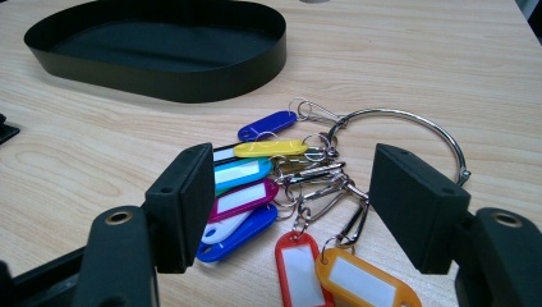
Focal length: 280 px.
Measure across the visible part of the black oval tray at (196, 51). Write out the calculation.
Real size ~ 24.5 cm
Edges: (32, 51), (285, 51)
Size in pixels = 285 - 32 = 253 px
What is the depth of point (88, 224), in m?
0.159
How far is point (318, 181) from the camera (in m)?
0.165
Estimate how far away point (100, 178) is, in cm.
18.3
